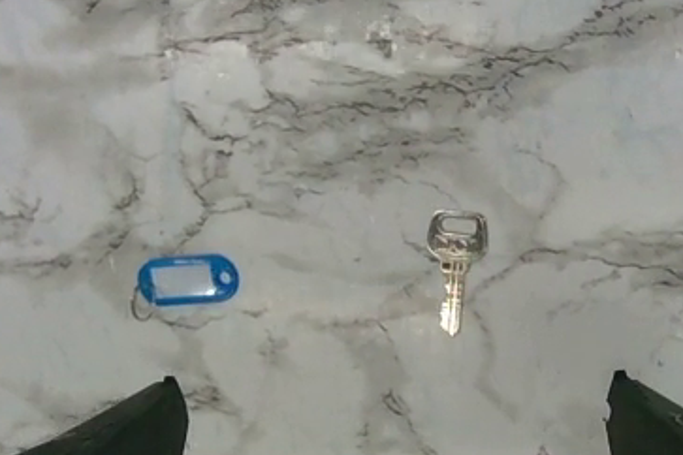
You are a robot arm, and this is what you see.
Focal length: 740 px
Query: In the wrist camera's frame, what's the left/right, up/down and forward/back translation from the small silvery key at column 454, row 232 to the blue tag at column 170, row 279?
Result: 130 mm to the left, 18 mm down and 32 mm forward.
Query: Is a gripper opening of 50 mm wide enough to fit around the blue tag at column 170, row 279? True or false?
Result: True.
